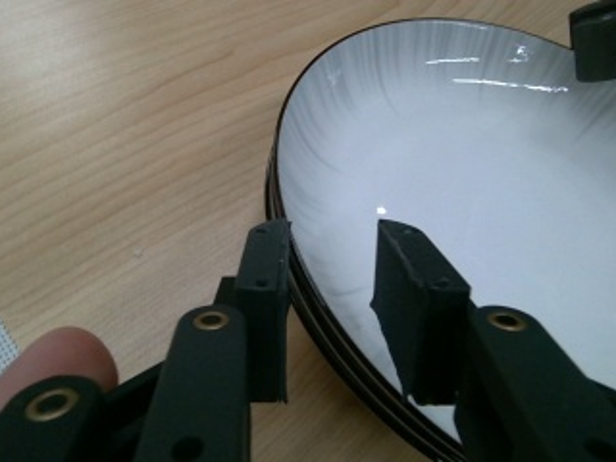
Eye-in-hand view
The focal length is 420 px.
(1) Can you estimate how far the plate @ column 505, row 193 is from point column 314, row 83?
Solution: 0.099m
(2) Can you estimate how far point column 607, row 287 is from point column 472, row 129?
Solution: 0.088m
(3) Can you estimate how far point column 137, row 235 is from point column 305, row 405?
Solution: 0.085m
